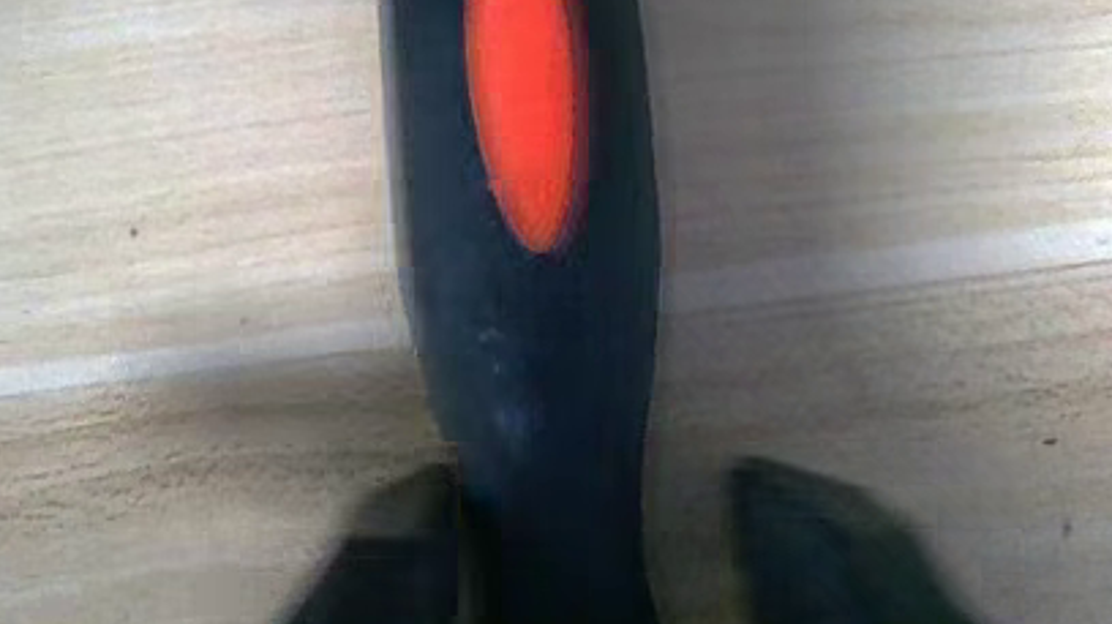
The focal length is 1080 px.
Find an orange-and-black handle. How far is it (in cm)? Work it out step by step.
Location: (516, 64)
Endpoints: (404, 276), (657, 256)
Size in the image = √((657 − 404)² + (276 − 256)²) = 254 px
True size ≈ 2.2 cm
Depth = focal length × true size ÷ size in the image = 1080 × 2.2 ÷ 254 = 9.4 cm
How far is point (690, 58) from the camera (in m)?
0.114
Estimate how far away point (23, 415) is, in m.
0.110
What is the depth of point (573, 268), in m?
0.091
